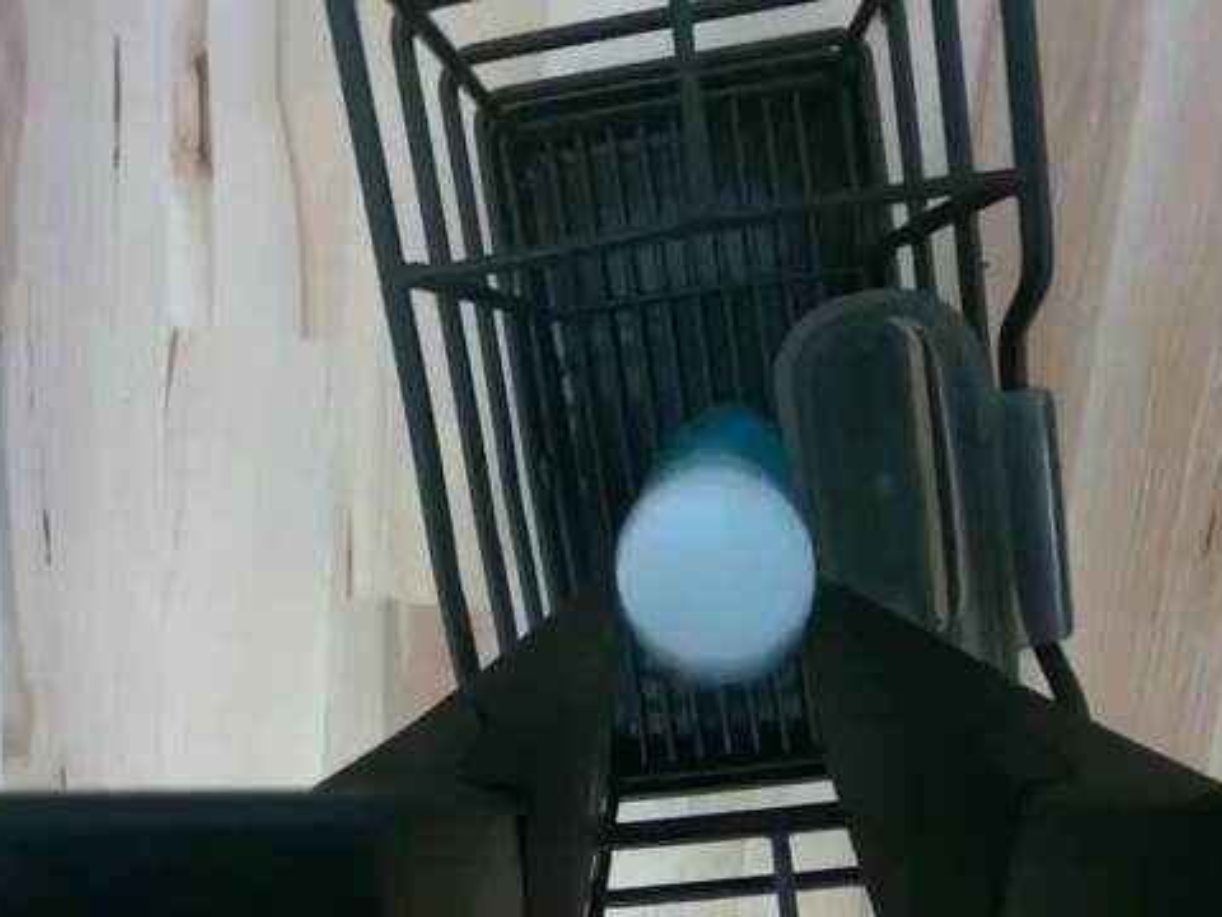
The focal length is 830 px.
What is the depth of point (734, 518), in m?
0.088
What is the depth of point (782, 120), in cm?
18.4
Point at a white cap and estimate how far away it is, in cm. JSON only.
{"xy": [716, 548], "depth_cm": 8.8}
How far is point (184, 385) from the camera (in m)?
0.200
